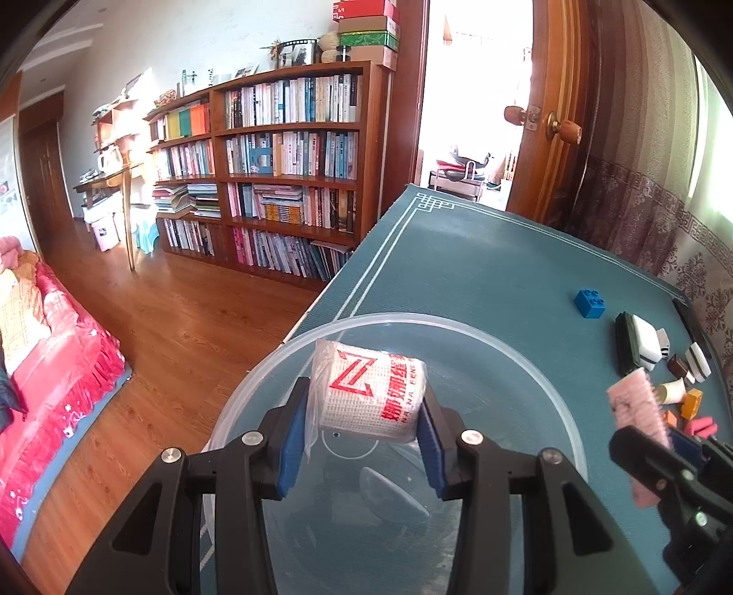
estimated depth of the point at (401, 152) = 106.3 centimetres
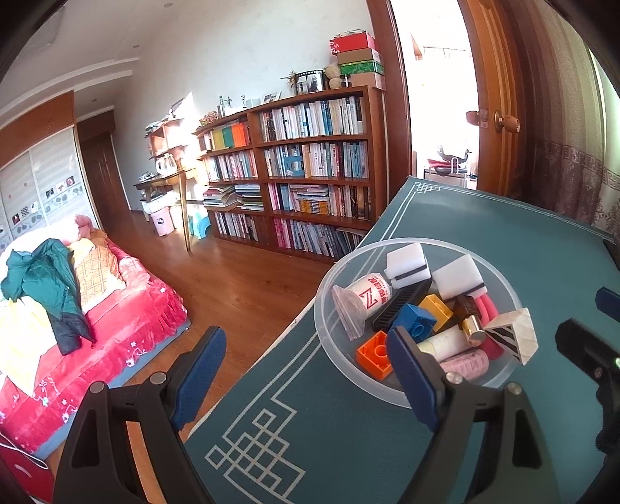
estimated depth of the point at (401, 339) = 9.6 centimetres
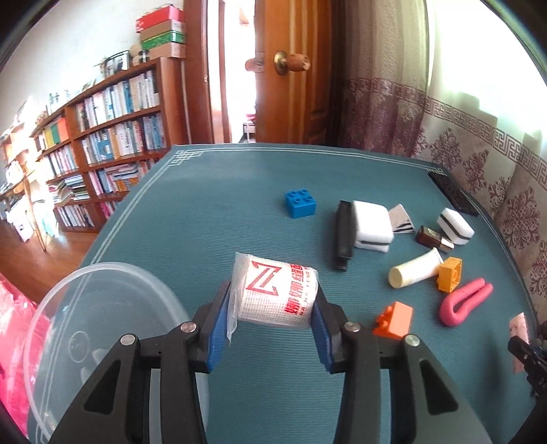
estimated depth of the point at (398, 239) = 23.9 centimetres
